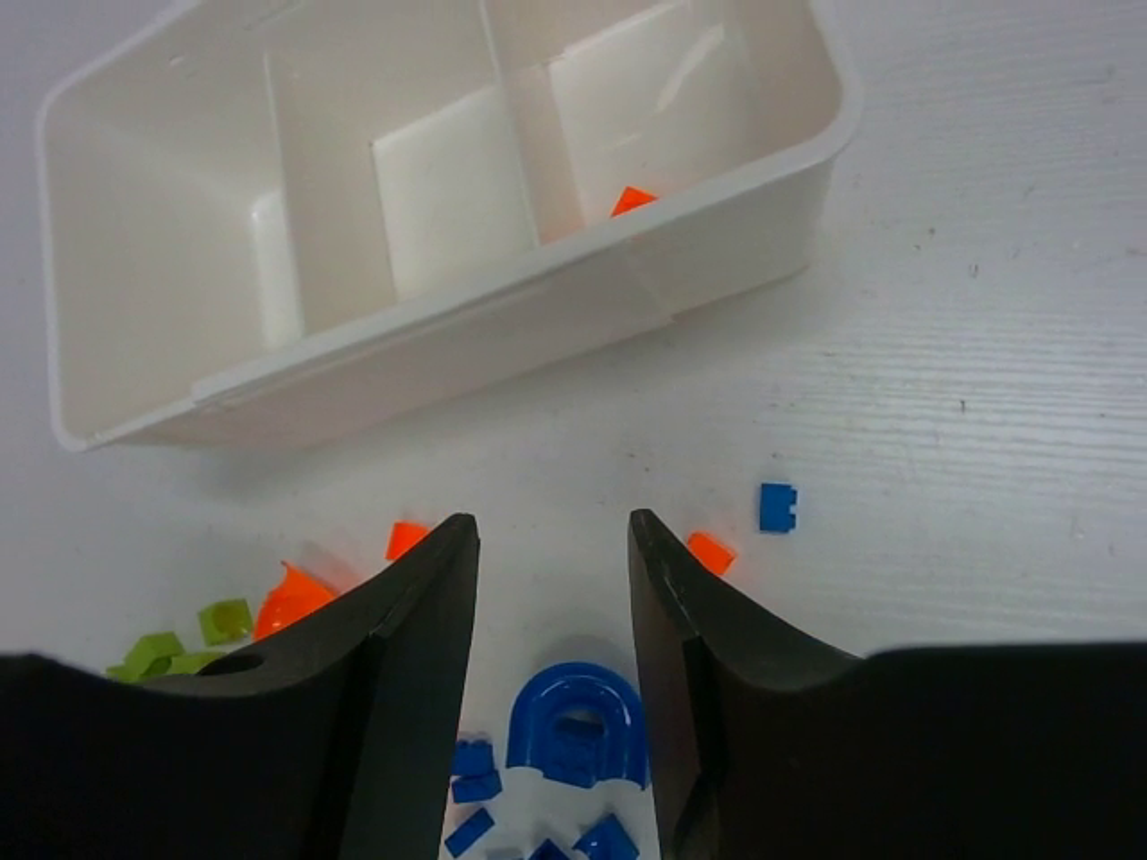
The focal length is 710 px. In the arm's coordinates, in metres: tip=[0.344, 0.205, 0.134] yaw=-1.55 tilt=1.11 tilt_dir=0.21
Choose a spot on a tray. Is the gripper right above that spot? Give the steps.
Tray: at (431, 341)
Where the gripper would land: (677, 545)
Gap right in the image ≈ -0.054 m
Gap up in the image ≈ 0.058 m
Image right, in the arm's axes = (cos(yaw), sin(yaw)) = (cos(-1.55), sin(-1.55)) = (0.021, -1.000)
Image up, in the arm's axes = (-sin(yaw), cos(yaw)) = (1.000, 0.021)
Move = gap right × image right + gap up × image up = -0.054 × (0.021, -1.000) + 0.058 × (1.000, 0.021) = (0.057, 0.055) m
Target = tip + move = (0.344, 0.205) + (0.057, 0.055) = (0.401, 0.260) m
Length of the move = √(0.057² + 0.055²) = 0.079 m
Lined up (within 0.02 m)? 0.079 ≥ 0.02, so no
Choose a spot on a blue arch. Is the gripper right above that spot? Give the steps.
Blue arch: at (574, 721)
Where the gripper would land: (677, 545)
Gap right in the image ≈ -0.036 m
Gap up in the image ≈ -0.060 m
Image right, in the arm's axes = (cos(yaw), sin(yaw)) = (cos(-1.55), sin(-1.55)) = (0.021, -1.000)
Image up, in the arm's axes = (-sin(yaw), cos(yaw)) = (1.000, 0.021)
Move = gap right × image right + gap up × image up = -0.036 × (0.021, -1.000) + (-0.060) × (1.000, 0.021) = (-0.061, 0.035) m
Target = tip + move = (0.344, 0.205) + (-0.061, 0.035) = (0.283, 0.240) m
Length of the move = √((-0.061)² + 0.035²) = 0.070 m
Lined up (within 0.02 m)? 0.070 ≥ 0.02, so no
